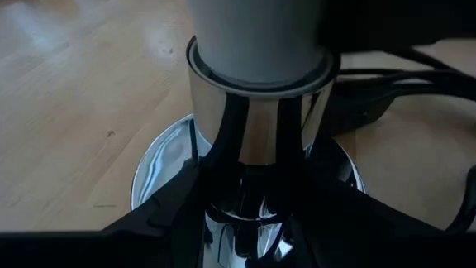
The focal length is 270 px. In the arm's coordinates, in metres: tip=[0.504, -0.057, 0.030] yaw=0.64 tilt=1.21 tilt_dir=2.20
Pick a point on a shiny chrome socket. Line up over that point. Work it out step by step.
Shiny chrome socket: pixel (248, 135)
Spot straight below the gripper: (245, 214)
Offset right in the image ~ -0.004 m
Offset up in the image ~ -0.016 m (measured parallel to the ground, though from here the point appears above the landing spot)
Image right, in the arm's axes = (cos(yaw), sin(yaw)) = (cos(0.64), sin(0.64)) = (0.802, 0.597)
Image up, in the arm's axes = (-sin(yaw), cos(yaw)) = (-0.597, 0.802)
Move = offset right * image right + offset up * image up = -0.004 * (0.802, 0.597) + (-0.016) * (-0.597, 0.802) = (0.006, -0.015) m
New position = tip + move = (0.504, -0.057) + (0.006, -0.015) = (0.510, -0.072) m
Length of the move = sqrt(0.006**2 + (-0.015)**2) = 0.016 m
Already lined up (within 0.02 m)? 0.016 < 0.02, so yes
